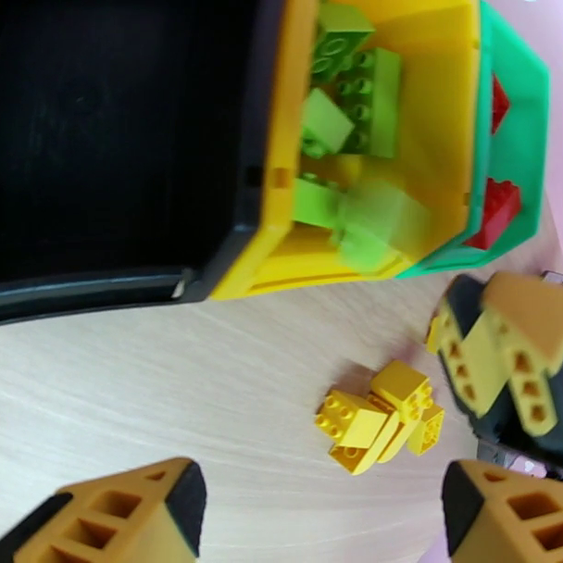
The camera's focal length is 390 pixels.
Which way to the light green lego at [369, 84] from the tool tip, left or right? To reach the light green lego at [369, 84], the hand has to go right.
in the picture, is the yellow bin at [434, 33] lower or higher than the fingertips In the picture, the yellow bin at [434, 33] appears higher than the fingertips.
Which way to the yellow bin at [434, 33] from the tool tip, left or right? To reach the yellow bin at [434, 33], the hand has to go right.
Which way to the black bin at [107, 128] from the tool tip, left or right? To reach the black bin at [107, 128], the hand has to go left.
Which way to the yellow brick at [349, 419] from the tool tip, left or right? To reach the yellow brick at [349, 419], the hand has to go right.
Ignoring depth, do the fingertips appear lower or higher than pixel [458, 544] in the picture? The fingertips are higher in the picture.
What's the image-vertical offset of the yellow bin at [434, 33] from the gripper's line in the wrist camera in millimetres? In the gripper's frame, the yellow bin at [434, 33]'s up/down displacement from the approach line is 131 millimetres up.
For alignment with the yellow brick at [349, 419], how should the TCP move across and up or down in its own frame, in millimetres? Aligning the claw with the yellow brick at [349, 419] in the end effector's frame takes 19 millimetres right and 120 millimetres down.
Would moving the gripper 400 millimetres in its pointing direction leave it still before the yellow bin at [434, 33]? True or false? false
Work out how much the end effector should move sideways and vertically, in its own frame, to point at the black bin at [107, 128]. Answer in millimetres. To line the gripper up with the black bin at [107, 128] in its own frame, it should move 97 millimetres left and 82 millimetres up.
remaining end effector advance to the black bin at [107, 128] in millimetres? The forward offset of the black bin at [107, 128] from the gripper's fingertips along the gripper's axis is 103 millimetres.
